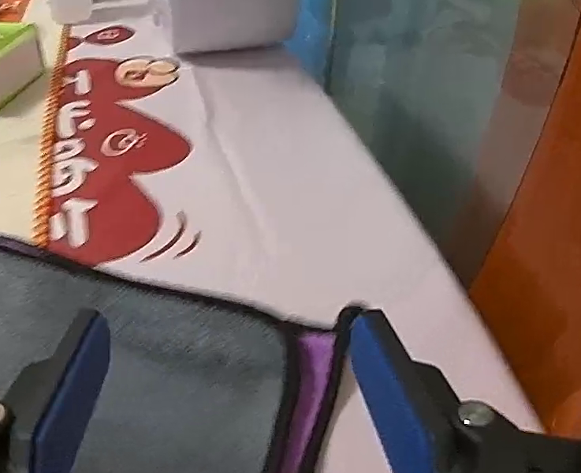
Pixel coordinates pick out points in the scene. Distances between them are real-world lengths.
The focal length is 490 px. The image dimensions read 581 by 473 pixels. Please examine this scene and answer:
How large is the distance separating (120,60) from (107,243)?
278 mm

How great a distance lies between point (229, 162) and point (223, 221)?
6.6cm

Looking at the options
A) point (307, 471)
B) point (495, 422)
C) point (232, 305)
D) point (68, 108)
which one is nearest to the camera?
point (495, 422)

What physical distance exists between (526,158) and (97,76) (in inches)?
16.55

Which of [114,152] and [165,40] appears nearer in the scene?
[114,152]

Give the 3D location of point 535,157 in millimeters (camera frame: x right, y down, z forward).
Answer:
(147, -43, 259)

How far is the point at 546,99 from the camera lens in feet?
0.851

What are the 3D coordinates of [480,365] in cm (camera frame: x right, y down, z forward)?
(11.4, 7.7, 26.6)

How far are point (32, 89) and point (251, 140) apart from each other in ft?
0.825

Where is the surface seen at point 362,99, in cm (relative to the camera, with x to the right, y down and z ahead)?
(8.3, -15.1, 52.5)

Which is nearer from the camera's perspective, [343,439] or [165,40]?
[343,439]

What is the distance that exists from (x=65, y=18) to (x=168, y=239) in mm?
447

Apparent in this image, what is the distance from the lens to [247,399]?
0.233m

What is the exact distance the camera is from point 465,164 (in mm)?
380

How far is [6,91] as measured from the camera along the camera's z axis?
0.413 metres

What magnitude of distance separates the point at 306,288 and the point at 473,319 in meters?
0.109

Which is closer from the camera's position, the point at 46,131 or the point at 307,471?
the point at 307,471

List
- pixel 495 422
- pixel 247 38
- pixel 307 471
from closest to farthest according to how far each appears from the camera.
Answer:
pixel 495 422
pixel 307 471
pixel 247 38

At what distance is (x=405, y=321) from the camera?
285mm

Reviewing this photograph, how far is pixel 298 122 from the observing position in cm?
42.2

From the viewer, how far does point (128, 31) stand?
0.547 meters

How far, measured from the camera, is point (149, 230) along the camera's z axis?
1.054 ft

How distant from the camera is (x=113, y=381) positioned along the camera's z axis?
23.3 centimetres
